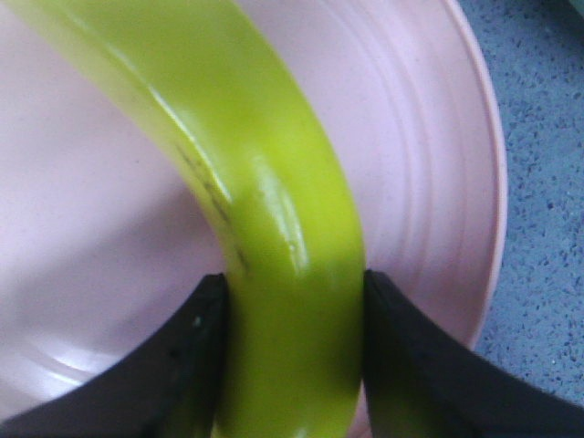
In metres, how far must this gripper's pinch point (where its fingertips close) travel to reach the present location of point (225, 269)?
0.024

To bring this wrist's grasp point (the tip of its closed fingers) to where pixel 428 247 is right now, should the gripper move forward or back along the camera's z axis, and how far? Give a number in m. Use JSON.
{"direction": "forward", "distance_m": 0.030}

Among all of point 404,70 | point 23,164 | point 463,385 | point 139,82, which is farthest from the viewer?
point 404,70

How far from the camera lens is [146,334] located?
0.131 metres

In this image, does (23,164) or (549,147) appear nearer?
(23,164)

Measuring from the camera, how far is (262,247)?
97 millimetres

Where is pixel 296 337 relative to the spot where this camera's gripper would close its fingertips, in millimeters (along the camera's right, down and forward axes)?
(1, -4, -19)

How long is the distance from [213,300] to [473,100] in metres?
0.100

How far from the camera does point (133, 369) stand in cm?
7.2

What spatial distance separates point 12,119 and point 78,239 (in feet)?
0.123

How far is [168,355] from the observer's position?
77 mm

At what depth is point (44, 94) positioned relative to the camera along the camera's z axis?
0.128 metres

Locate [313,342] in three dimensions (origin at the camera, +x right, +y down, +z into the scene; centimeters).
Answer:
(0.4, 3.0, 9.5)

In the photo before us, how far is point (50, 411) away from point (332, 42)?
0.128 meters

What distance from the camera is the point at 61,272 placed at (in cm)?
12.7

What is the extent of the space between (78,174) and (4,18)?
4.7cm

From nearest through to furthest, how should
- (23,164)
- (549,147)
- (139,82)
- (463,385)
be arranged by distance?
(463,385)
(139,82)
(23,164)
(549,147)

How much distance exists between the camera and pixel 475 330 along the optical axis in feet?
0.461

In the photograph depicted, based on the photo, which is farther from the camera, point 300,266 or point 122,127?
point 122,127

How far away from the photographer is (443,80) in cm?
14.4

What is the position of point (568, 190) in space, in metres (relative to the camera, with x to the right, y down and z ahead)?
(0.106, -0.004, 0.175)

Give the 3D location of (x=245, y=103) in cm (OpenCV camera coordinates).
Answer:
(-1.0, -2.1, 9.8)

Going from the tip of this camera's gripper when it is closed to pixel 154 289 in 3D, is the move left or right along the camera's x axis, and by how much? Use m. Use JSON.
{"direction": "left", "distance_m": 0.040}

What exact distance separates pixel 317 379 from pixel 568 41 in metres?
0.167

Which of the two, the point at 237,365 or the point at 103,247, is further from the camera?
the point at 103,247

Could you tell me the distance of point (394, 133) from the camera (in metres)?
0.149

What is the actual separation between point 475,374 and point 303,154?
5.5 centimetres
